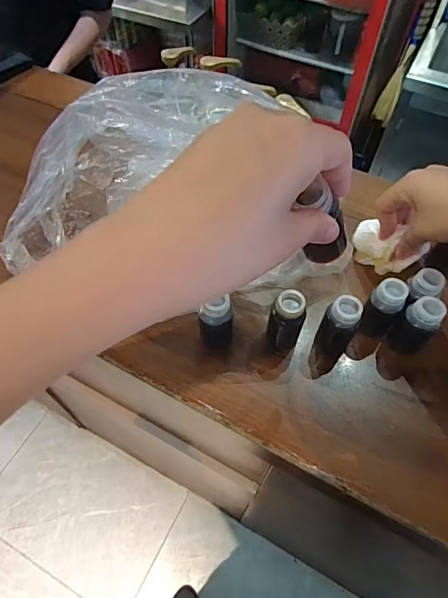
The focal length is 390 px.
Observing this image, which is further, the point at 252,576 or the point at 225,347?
the point at 252,576

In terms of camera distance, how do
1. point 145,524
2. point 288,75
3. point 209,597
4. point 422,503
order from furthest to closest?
1. point 288,75
2. point 145,524
3. point 209,597
4. point 422,503

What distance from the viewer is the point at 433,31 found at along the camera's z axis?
1.421 meters

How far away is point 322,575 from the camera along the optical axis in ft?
3.968

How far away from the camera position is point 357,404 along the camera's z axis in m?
0.317

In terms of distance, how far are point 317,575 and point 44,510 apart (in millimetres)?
912

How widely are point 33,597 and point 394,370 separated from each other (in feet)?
4.555

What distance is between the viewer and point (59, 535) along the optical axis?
4.211 feet

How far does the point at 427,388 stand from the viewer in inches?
12.91

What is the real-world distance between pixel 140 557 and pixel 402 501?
1.248 m

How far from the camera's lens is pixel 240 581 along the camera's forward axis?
3.924ft

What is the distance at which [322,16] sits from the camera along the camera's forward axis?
4.613 ft

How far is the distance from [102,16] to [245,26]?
0.755 metres

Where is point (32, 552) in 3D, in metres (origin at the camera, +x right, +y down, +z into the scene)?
(-0.607, 0.806, 1.247)

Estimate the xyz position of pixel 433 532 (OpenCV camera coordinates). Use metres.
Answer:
(0.145, 0.162, 0.273)

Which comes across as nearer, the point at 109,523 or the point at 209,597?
the point at 209,597

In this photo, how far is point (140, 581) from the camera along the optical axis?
1.214 metres

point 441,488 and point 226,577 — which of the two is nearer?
point 441,488

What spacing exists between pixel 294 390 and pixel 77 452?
4.346ft

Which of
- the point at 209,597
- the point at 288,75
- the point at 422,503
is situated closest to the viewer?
the point at 422,503

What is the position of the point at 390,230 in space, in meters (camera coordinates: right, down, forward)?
(0.161, -0.066, 0.379)

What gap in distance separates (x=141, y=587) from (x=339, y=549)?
2.065 ft

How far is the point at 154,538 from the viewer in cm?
127.9
